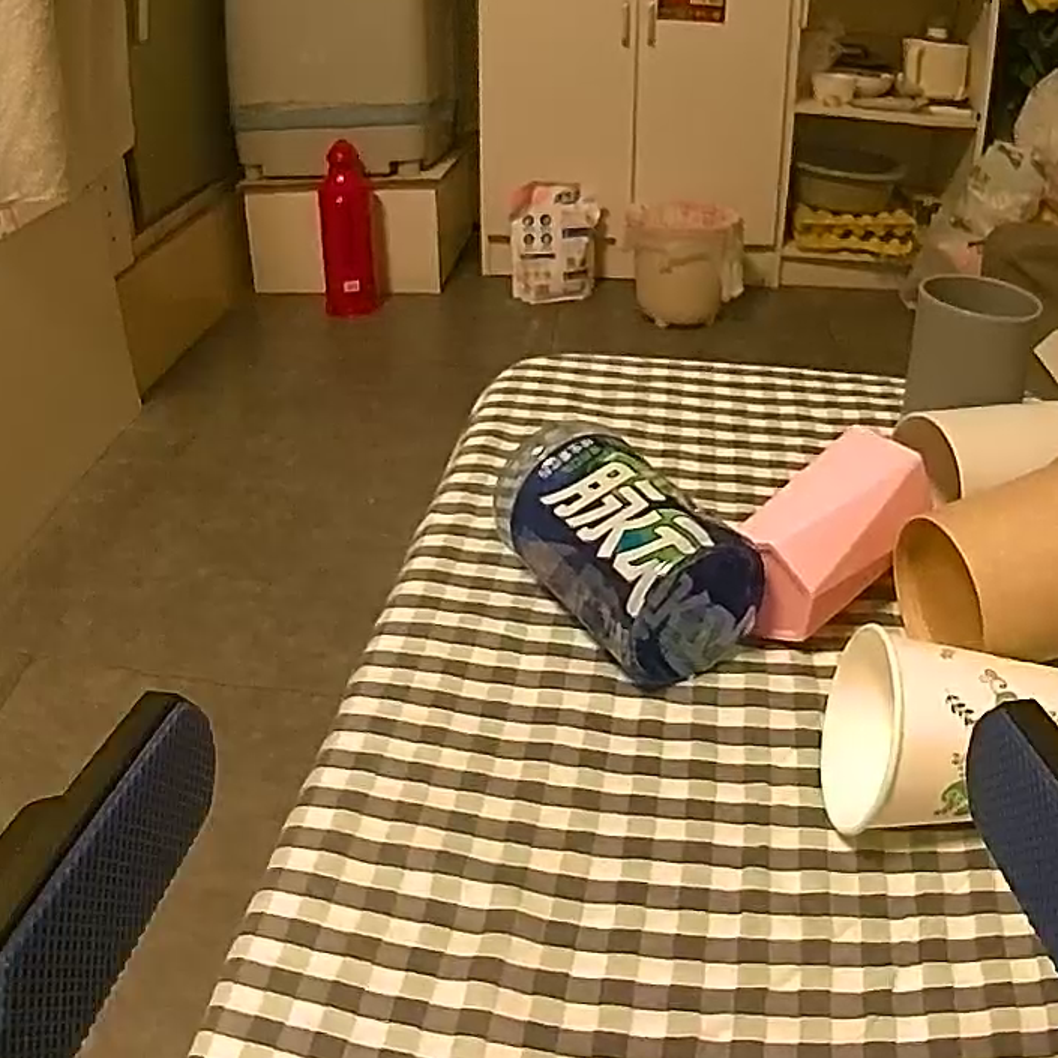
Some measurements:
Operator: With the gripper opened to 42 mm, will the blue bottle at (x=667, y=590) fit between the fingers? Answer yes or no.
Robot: no
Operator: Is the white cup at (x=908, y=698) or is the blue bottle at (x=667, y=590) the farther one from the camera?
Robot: the blue bottle
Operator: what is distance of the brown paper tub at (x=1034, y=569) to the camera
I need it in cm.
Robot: 32.1 cm
